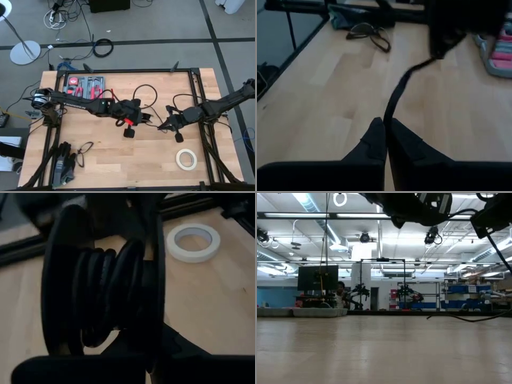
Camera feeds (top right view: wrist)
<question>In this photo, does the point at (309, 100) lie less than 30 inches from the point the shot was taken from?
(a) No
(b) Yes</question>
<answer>(b)</answer>
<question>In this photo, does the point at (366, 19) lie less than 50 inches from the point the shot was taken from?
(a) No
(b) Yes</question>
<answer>(b)</answer>
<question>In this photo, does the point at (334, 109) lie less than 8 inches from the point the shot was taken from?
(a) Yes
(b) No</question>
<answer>(b)</answer>
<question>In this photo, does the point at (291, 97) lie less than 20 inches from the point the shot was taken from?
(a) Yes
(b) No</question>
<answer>(a)</answer>
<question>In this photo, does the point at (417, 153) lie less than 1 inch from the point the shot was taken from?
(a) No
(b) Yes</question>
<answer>(a)</answer>
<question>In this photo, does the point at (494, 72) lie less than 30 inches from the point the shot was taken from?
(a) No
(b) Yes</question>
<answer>(b)</answer>
